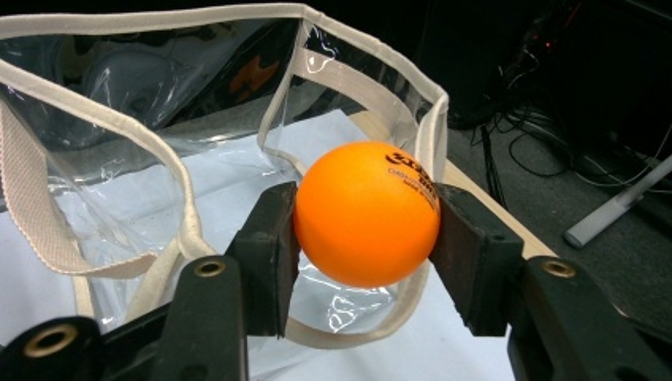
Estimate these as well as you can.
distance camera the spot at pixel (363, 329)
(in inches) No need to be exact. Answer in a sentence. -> From the lens, the spot at pixel (363, 329) is about 12 inches away.
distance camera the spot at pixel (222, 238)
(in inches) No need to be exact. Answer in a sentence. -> From the lens, the spot at pixel (222, 238) is about 14 inches away.
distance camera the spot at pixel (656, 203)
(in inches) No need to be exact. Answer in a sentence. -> From the lens, the spot at pixel (656, 203) is about 54 inches away.
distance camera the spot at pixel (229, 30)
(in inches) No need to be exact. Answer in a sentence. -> From the lens, the spot at pixel (229, 30) is about 11 inches away.
